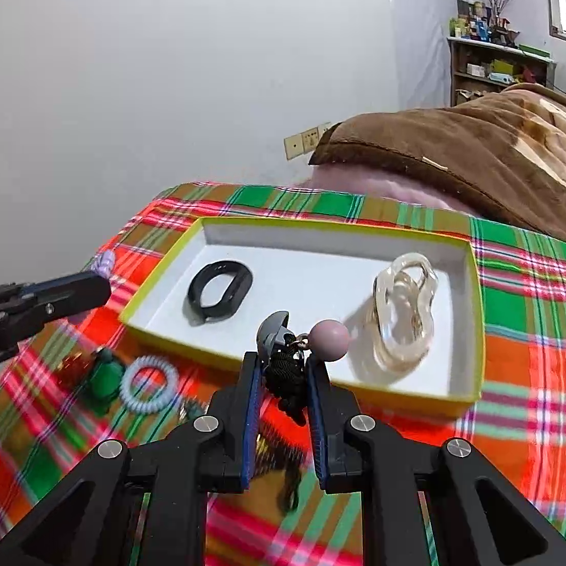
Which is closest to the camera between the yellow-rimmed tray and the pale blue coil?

the yellow-rimmed tray

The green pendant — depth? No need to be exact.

0.25 m

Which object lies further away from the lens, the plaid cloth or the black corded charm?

the plaid cloth

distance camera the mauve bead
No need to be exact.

0.12 m

